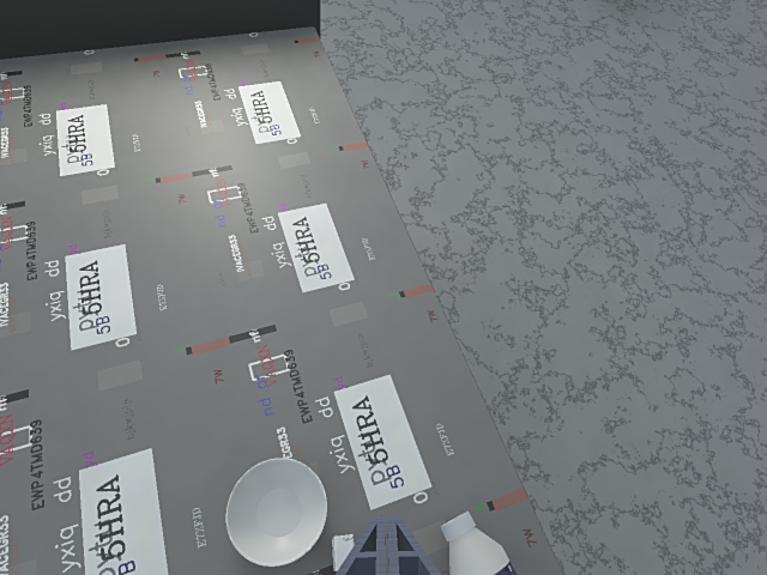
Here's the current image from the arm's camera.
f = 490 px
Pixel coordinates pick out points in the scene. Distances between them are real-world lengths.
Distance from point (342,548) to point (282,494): 10.7 centimeters
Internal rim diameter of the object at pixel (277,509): 8.6 centimeters
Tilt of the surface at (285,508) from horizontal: 0°
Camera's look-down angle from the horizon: 60°
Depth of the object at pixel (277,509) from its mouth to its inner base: 2.8 centimeters
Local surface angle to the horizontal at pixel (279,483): 28°
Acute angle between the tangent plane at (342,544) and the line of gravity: 89°
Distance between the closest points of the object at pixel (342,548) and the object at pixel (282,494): 1.1 centimeters
